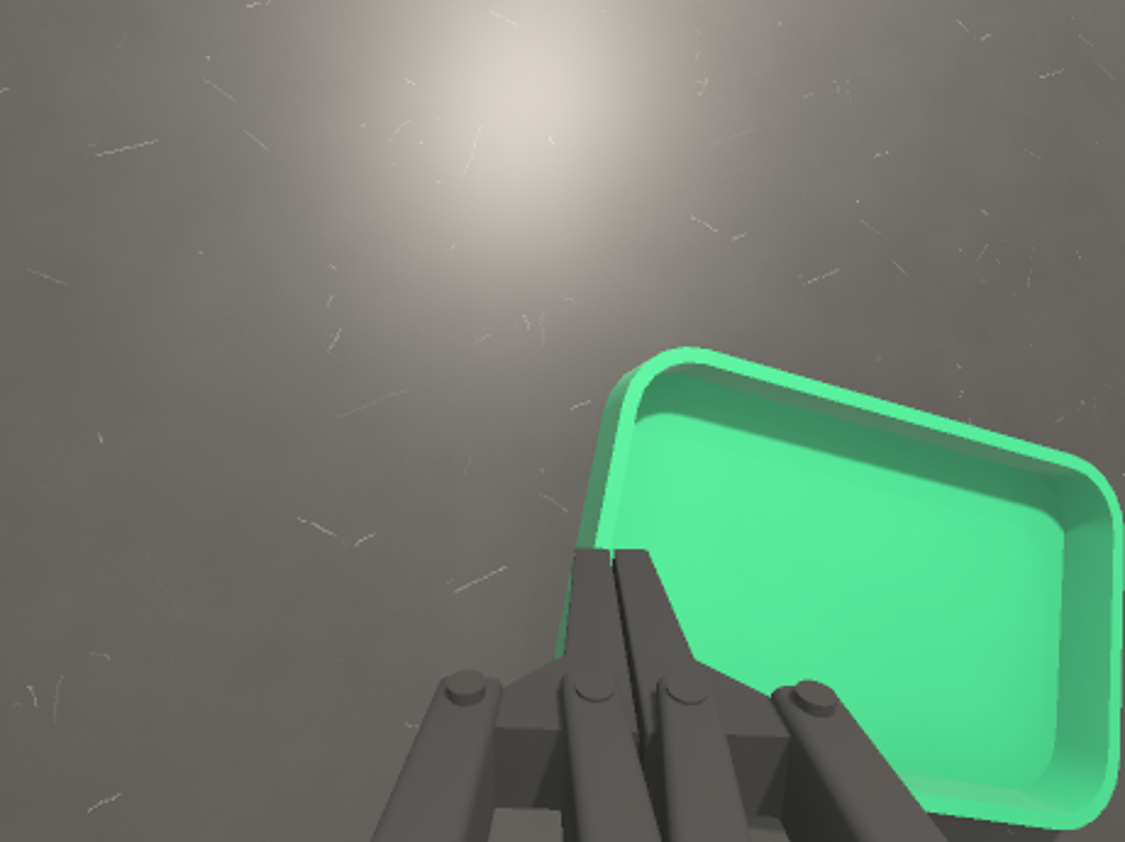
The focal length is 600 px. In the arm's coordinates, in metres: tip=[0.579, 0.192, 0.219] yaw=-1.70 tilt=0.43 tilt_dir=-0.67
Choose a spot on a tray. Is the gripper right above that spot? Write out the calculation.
Tray: pixel (882, 574)
Spot straight below the gripper: (507, 532)
Offset right in the image ≈ 0.175 m
Offset up in the image ≈ -0.016 m
Image right, in the arm's axes = (cos(yaw), sin(yaw)) = (cos(-1.70), sin(-1.70)) = (-0.129, -0.992)
Image up, in the arm's axes = (-sin(yaw), cos(yaw)) = (0.992, -0.129)
Move = offset right × image right + offset up × image up = 0.175 × (-0.129, -0.992) + (-0.016) × (0.992, -0.129) = (-0.038, -0.172) m
New position = tip + move = (0.579, 0.192) + (-0.038, -0.172) = (0.541, 0.020) m
Length of the move = √((-0.038)² + (-0.172)²) = 0.176 m
Lined up (within 0.02 m)? 0.176 ≥ 0.02, so no
